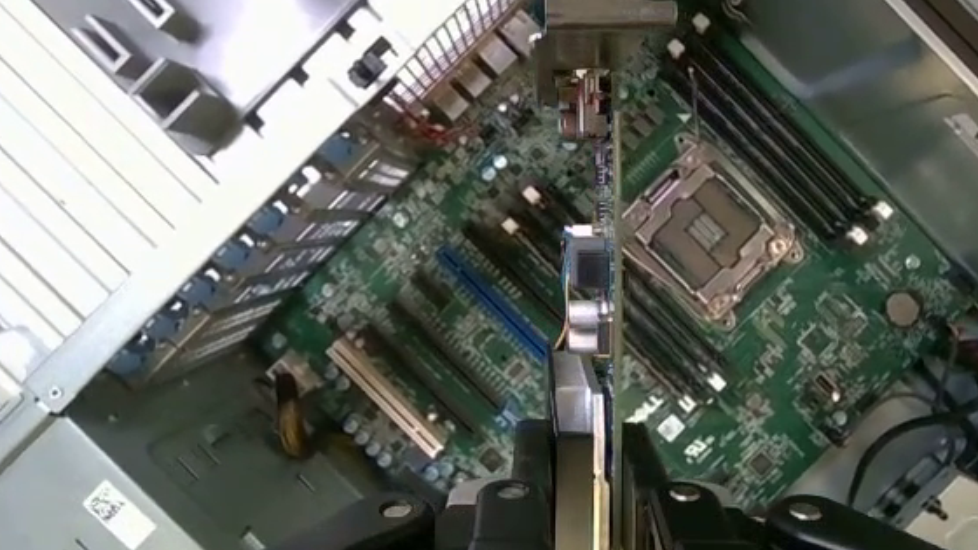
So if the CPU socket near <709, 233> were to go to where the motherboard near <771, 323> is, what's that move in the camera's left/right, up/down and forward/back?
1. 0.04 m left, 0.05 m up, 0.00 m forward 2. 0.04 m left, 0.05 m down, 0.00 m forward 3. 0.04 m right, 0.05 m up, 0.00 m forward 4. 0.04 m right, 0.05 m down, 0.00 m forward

4.

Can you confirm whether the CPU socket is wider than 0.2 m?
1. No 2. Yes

1.

